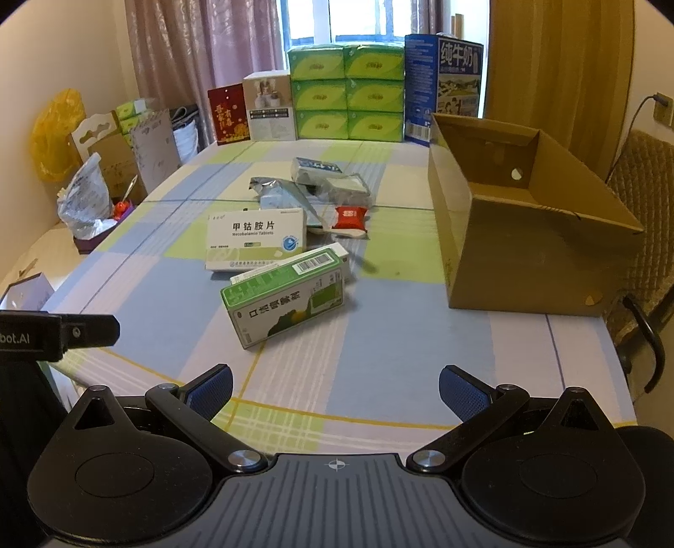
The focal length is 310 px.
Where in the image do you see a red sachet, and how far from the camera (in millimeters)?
[350,217], 418 millimeters

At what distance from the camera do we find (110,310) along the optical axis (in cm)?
33.7

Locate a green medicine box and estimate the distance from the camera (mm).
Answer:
(287, 297), 281 mm

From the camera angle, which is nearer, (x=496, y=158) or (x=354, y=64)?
(x=496, y=158)

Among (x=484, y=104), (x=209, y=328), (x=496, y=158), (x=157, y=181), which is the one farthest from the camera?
(x=157, y=181)

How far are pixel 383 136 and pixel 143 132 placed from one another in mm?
1066

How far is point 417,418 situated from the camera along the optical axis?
0.233 meters

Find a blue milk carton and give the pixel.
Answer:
(442, 82)

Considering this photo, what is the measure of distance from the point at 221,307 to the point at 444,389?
0.273 m

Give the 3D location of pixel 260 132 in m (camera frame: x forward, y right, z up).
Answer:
(0.732, -0.197, 0.415)

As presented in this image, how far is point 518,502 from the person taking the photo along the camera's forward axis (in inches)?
1.55

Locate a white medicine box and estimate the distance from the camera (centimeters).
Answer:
[256,239], 35.3 centimeters

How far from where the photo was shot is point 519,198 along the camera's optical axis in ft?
1.605

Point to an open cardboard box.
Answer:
[522, 228]

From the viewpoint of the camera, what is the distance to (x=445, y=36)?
0.481 meters

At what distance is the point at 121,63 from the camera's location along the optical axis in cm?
130.0

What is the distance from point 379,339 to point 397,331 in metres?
0.020

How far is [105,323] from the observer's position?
0.477ft

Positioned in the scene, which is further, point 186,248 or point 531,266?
point 186,248

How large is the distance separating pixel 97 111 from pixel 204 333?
2.016 metres

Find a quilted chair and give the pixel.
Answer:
[644,218]

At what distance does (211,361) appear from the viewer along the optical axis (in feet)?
0.922

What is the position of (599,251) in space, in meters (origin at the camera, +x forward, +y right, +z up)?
(0.228, 0.259, 0.041)
